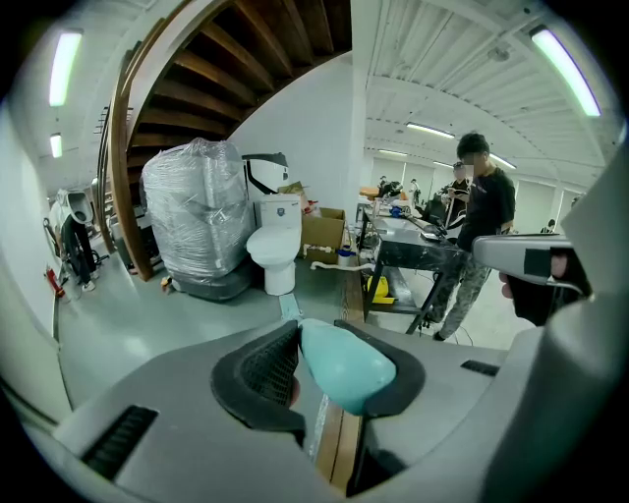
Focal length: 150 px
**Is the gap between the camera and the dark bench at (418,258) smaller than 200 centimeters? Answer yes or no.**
Yes.

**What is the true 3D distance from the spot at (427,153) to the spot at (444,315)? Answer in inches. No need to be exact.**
258 inches.

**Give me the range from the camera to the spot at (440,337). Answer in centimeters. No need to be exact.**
105 centimeters.

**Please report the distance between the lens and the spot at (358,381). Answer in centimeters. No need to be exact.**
6 centimeters.

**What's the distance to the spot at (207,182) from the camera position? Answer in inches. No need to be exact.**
29 inches.

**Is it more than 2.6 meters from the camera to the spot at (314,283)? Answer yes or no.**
No.

